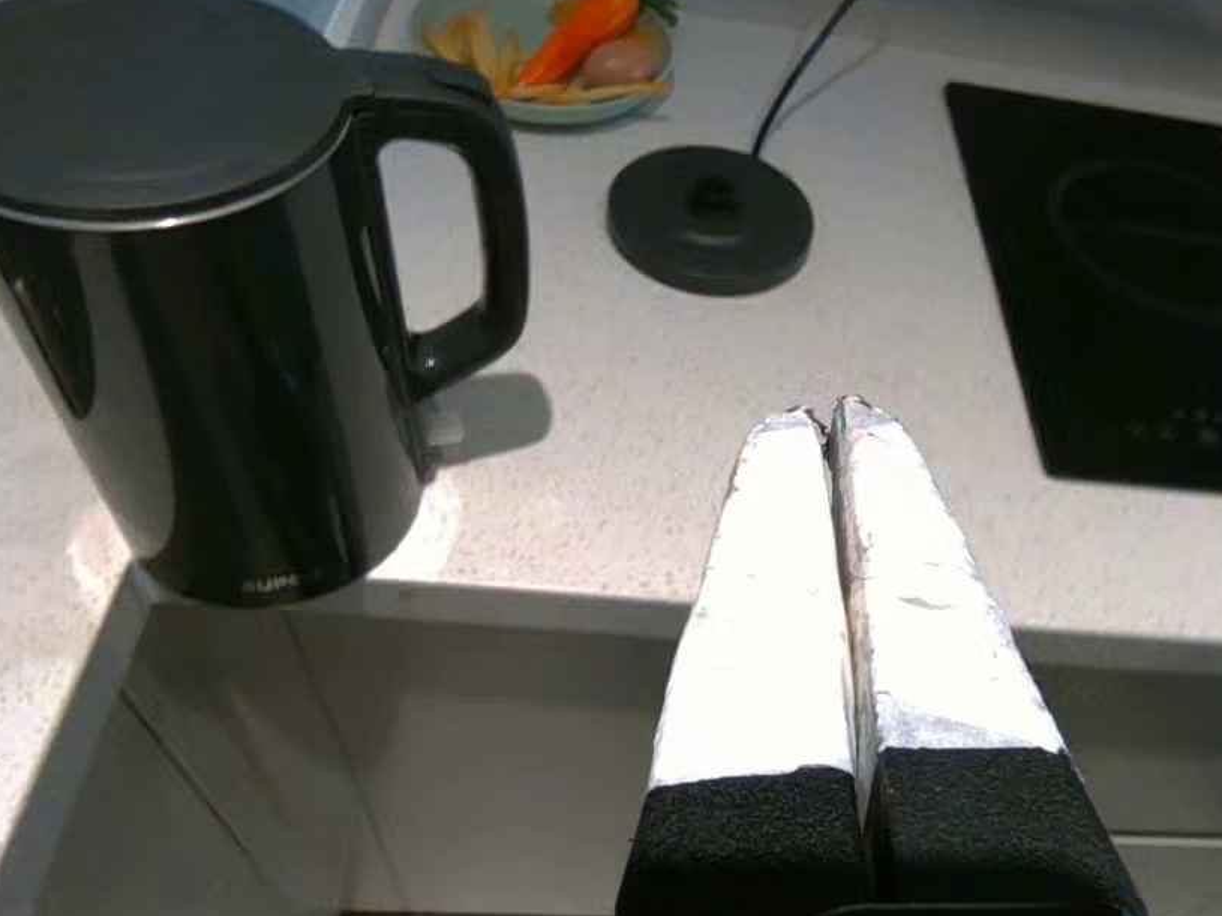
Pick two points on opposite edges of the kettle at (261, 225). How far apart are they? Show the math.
Actual span ≈ 18.4 cm
Edges: (41, 380), (477, 75)
Span in the image = sqrt((477 - 41)^2 + (380 - 75)^2) = 532 px
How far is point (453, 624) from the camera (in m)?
0.499
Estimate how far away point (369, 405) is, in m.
0.400
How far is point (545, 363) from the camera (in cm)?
57.4
